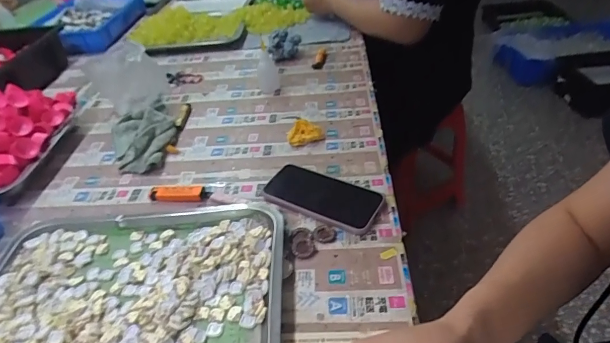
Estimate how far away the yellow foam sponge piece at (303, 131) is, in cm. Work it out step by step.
Edge pixels: (286, 136), (325, 136)
Real size parallel to the image plane ≈ 6.1 cm
Apparent size = 325 - 286 = 39 px
Focal length ≈ 400 px
Depth = focal length · real size / apparent size = 400 · 6.1 / 39 = 62.6 cm
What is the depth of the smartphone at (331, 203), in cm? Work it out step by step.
Edge pixels: (268, 181), (376, 217)
Real size parallel to the image plane ≈ 15.2 cm
Apparent size = √((376 - 268)² + (217 - 181)²) = 114 px
Depth = focal length · real size / apparent size = 400 · 15.2 / 114 = 53.3 cm
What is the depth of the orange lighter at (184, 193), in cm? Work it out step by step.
Edge pixels: (149, 193), (212, 193)
Real size parallel to the image plane ≈ 9.0 cm
Apparent size = 212 - 149 = 63 px
Depth = focal length · real size / apparent size = 400 · 9.0 / 63 = 57.1 cm
